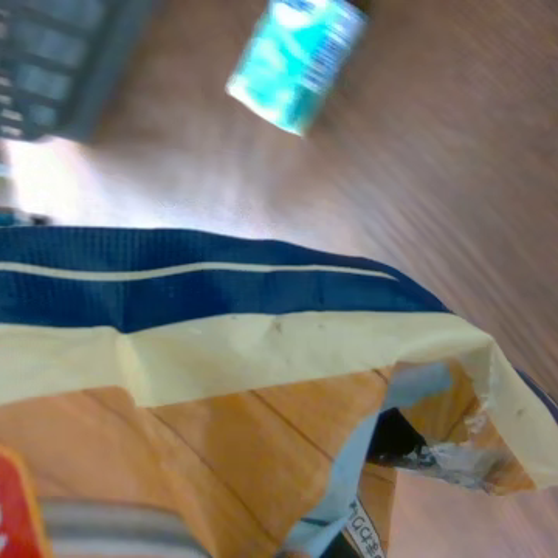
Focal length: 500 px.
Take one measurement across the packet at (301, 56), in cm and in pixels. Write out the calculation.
Actual size ~ 5.8 cm
Edge pixels: (254, 31), (336, 75)
Apparent size = sqrt((336 - 254)**2 + (75 - 31)**2) = 93 px
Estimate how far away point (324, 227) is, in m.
0.296
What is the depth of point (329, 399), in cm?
6.9
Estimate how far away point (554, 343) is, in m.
0.206
